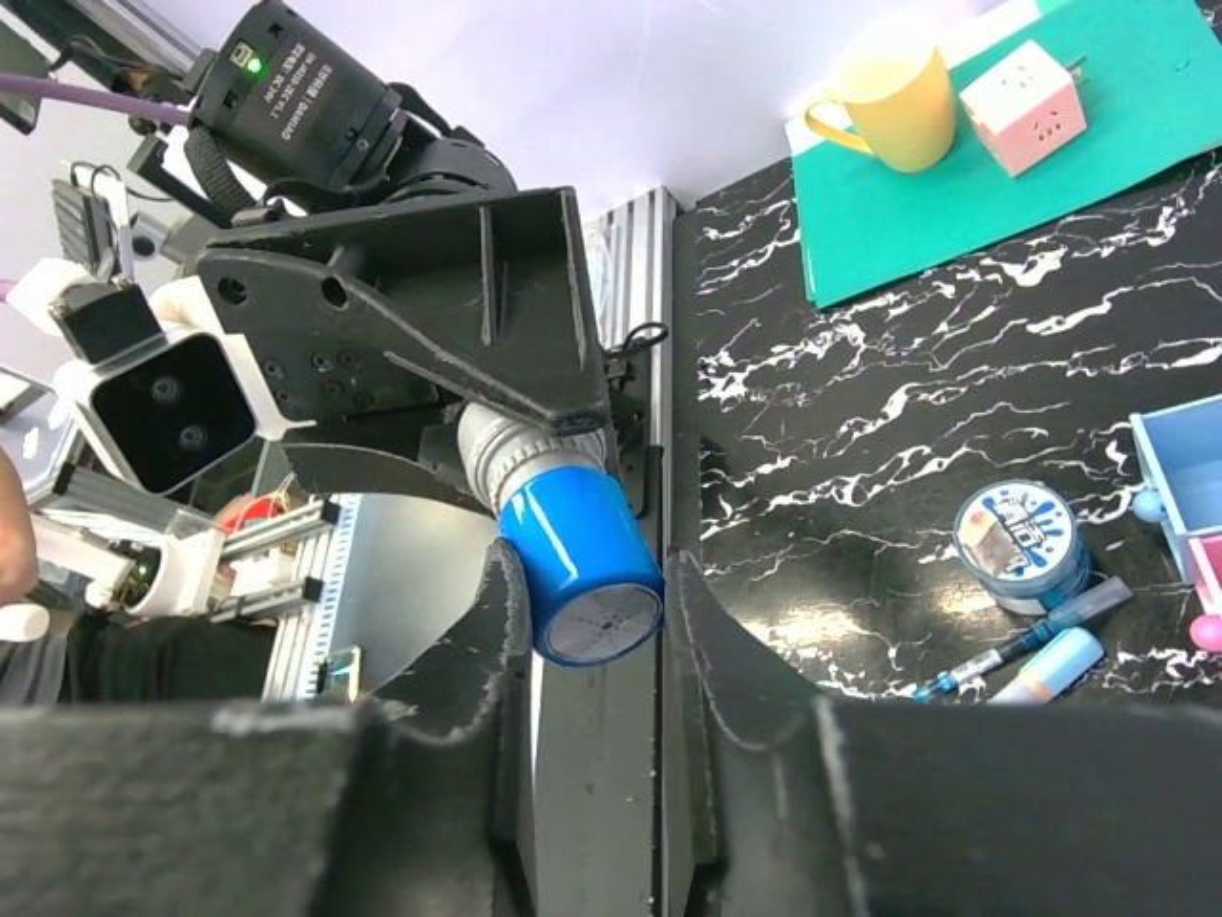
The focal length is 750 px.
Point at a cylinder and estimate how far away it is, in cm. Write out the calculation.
Position in the image: (562, 511)
Opposite edges: (512, 544), (625, 498)
Span in the image = sqrt((625 - 512)**2 + (544 - 498)**2) = 122 px
Real span ~ 2.4 cm
Distance from the camera = focal length * real span / span in the image = 750 * 2.4 / 122 = 14.8 cm
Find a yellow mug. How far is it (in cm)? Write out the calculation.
Position in the image: (892, 90)
Opposite edges: (836, 68), (955, 124)
Span in the image = sqrt((955 - 836)**2 + (124 - 68)**2) = 132 px
Real span ~ 10.9 cm
Distance from the camera = focal length * real span / span in the image = 750 * 10.9 / 132 = 61.9 cm
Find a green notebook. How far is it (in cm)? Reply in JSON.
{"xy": [881, 224], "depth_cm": 64.9}
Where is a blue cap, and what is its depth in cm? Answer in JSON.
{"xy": [1075, 650], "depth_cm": 42.7}
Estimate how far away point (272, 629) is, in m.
0.992
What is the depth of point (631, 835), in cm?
56.3
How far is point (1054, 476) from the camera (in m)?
0.490
